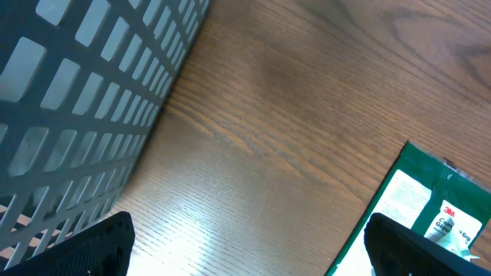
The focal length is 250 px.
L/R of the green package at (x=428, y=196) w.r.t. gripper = right
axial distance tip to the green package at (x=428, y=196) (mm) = 186
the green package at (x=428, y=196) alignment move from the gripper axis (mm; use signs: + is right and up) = [237, -138]
